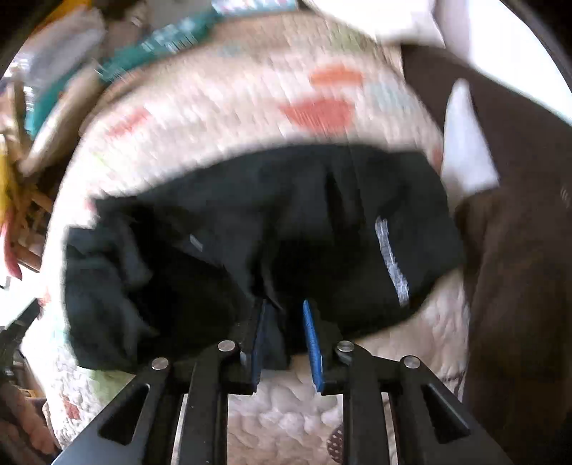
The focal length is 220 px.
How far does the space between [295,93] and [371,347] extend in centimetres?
31.0

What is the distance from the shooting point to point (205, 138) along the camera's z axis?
0.242 metres

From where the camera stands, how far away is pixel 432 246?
14.3 centimetres

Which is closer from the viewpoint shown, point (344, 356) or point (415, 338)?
point (344, 356)

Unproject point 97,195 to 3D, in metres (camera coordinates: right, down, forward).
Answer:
(-0.266, -0.074, 0.226)

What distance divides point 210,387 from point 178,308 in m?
0.119

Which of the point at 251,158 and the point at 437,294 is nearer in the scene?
the point at 437,294

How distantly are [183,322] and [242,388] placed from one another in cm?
11.1

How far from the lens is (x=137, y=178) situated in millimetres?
233

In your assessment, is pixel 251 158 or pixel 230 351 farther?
pixel 251 158

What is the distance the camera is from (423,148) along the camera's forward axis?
0.216 m

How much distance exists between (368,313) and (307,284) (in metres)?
0.050

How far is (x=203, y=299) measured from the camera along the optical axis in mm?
160

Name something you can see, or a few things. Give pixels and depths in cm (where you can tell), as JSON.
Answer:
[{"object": "brown cushion", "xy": [518, 250]}, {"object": "pants", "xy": [222, 250], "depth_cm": 16.6}]

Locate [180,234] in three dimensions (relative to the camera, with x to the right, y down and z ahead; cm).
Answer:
(-8.8, -1.1, 17.4)

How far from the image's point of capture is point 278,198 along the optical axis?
0.169 m

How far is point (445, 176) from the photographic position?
0.188 meters

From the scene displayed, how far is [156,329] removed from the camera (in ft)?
0.475
